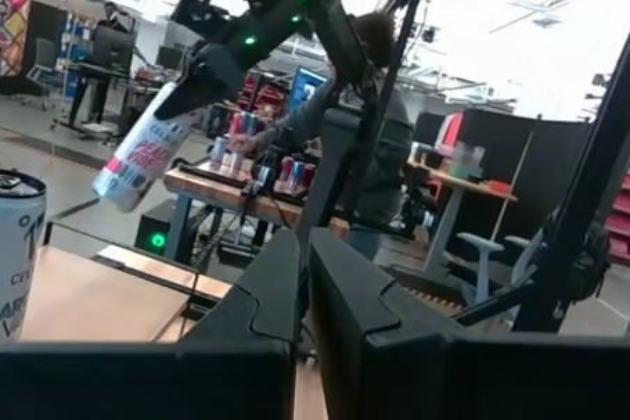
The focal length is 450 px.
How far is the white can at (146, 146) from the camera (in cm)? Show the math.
True size ≈ 5.5 cm
Edge pixels: (129, 134), (168, 162)
Size in pixels = sqrt((168 - 129)^2 + (162 - 134)^2) = 48 px
Distance from the camera = focal length * true size / size in pixels = 450 * 5.5 / 48 = 51.6 cm
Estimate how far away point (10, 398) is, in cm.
3.7
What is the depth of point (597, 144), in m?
0.652
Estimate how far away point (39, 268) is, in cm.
51.5
